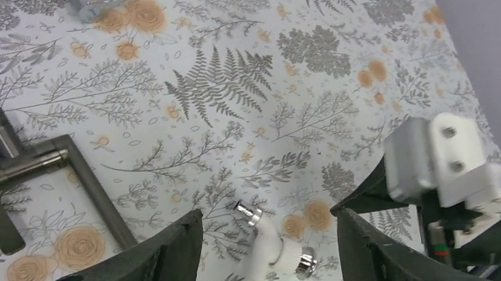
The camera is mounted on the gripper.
After mirroring the image horizontally, which of the two has the larger x coordinate, the dull metal T-tool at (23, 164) or the shiny silver cap at (307, 265)? the dull metal T-tool
Tearing strips off a print of this image starting at its bottom, which of the shiny silver cap at (307, 265) or the dull metal T-tool is torn away first? the shiny silver cap
Is a right pan the correct fix for the dull metal T-tool being off-centre? no
